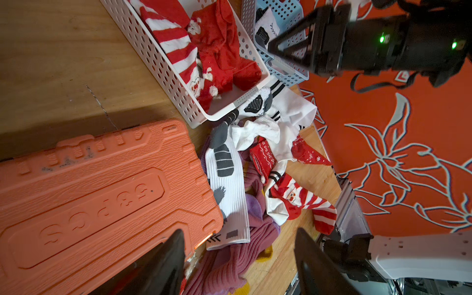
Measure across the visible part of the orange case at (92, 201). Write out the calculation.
Real size ~ 15.1 cm
Opposite edges: (70, 139), (117, 272)
Apparent size = sqrt((117 - 70)**2 + (272 - 139)**2) = 141 px
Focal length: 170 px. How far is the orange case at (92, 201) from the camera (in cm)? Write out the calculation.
Distance = focal length * real size / apparent size = 170 * 15.1 / 141 = 18.2 cm
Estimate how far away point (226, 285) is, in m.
0.248
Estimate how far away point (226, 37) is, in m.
0.306
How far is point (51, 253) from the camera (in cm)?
16.2
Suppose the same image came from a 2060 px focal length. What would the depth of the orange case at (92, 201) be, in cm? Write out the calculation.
Distance = focal length * real size / apparent size = 2060 * 15.1 / 141 = 220.6 cm
